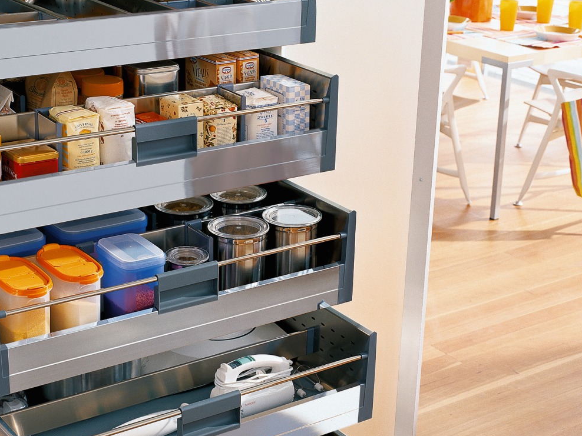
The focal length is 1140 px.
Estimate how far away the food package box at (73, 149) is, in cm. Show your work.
Edge pixels: (74, 106), (74, 169)
Actual size ≈ 10.3 cm
Apparent size = 169 − 106 = 63 px
Distance = focal length × actual size ÷ apparent size = 1140 × 10.3 ÷ 63 = 186.4 cm
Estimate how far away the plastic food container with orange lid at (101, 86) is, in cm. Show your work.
Edge pixels: (76, 84), (123, 84)
Actual size ≈ 8.3 cm
Apparent size = 123 − 76 = 47 px
Distance = focal length × actual size ÷ apparent size = 1140 × 8.3 ÷ 47 = 201.3 cm
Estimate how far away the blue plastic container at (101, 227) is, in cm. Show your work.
Edge pixels: (46, 238), (148, 218)
Actual size ≈ 18.7 cm
Apparent size = √((148 − 46)² + (238 − 218)²) = 104 px
Distance = focal length × actual size ÷ apparent size = 1140 × 18.7 ÷ 104 = 205.0 cm
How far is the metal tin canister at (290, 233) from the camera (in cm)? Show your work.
Edge pixels: (286, 204), (286, 274)
Actual size ≈ 13.1 cm
Apparent size = 274 − 204 = 70 px
Distance = focal length × actual size ÷ apparent size = 1140 × 13.1 ÷ 70 = 213.3 cm
